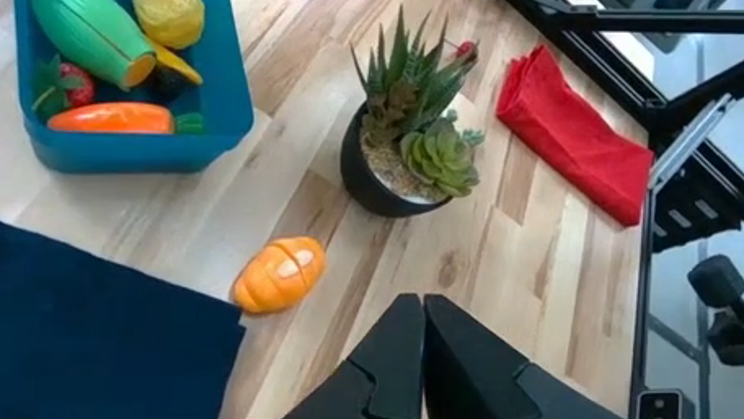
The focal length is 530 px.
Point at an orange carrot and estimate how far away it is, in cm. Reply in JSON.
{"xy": [108, 118], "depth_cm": 31.7}
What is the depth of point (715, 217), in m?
0.850
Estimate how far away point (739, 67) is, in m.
0.665
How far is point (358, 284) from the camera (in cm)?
41.7
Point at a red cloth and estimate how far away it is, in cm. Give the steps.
Location: (550, 118)
Edges: (508, 70), (643, 201)
Size in pixels = √((643 - 508)² + (201 - 70)²) = 188 px
Real size ≈ 23.6 cm
Distance = focal length × real size / size in pixels = 530 × 23.6 / 188 = 66.5 cm
